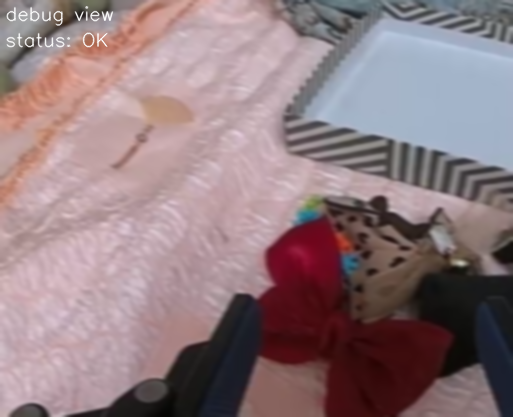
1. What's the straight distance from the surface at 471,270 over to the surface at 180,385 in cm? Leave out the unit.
19.0
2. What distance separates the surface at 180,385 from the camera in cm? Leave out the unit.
8.3
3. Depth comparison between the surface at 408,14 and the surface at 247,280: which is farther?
surface at 408,14
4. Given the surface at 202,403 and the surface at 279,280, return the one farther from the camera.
surface at 279,280
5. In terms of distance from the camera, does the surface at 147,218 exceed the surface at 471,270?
yes
